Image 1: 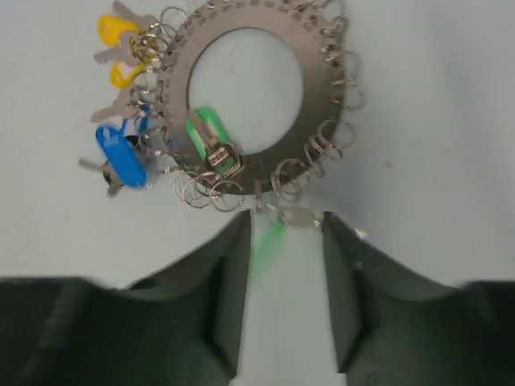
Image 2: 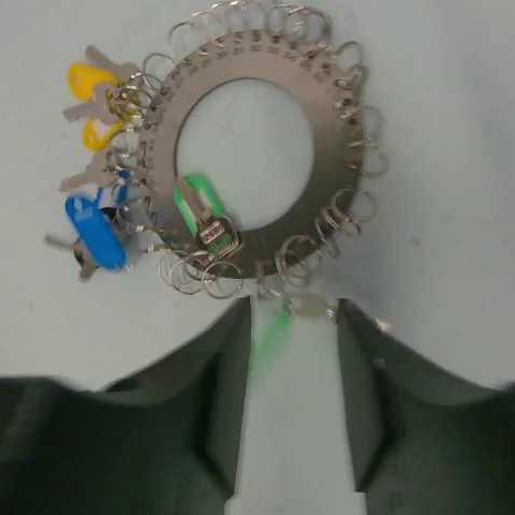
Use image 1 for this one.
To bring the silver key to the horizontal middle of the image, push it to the right.
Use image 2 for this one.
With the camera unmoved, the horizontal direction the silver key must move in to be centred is right.
